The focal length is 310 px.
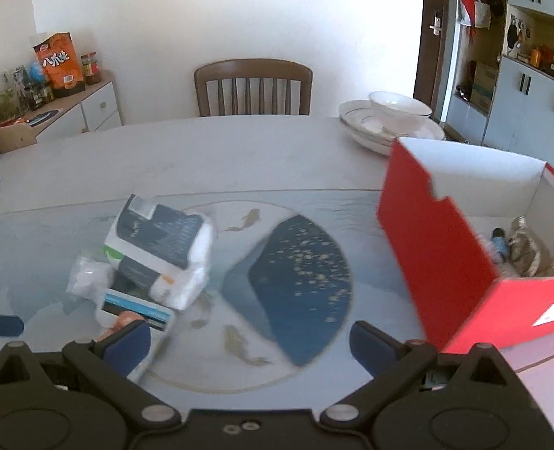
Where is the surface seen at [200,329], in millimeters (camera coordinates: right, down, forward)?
(-65, 90, 253)

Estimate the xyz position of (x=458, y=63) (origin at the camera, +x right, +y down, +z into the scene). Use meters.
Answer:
(1.751, -1.562, 2.310)

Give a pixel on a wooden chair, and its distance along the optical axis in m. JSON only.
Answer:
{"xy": [253, 86], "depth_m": 1.153}

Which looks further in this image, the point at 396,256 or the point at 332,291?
the point at 396,256

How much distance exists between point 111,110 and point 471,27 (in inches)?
116.93

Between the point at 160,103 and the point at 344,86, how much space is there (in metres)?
0.772

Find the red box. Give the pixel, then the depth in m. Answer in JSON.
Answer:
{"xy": [467, 257], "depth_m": 0.194}

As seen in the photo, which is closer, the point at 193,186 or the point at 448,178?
the point at 448,178

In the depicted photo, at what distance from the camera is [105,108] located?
102.7cm

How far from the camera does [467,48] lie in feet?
7.100

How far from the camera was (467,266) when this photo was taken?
0.192 m

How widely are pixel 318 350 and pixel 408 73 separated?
51.55 inches

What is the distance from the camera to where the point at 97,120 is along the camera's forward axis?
97.6cm

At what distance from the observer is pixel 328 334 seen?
252 mm

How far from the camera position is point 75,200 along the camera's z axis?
16.10 inches

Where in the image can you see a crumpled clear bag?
(90, 277)

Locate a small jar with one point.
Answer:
(499, 244)

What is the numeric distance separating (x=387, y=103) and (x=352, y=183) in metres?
0.199

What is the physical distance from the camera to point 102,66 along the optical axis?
103.6cm

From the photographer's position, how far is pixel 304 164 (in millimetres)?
475

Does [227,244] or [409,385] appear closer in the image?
[409,385]
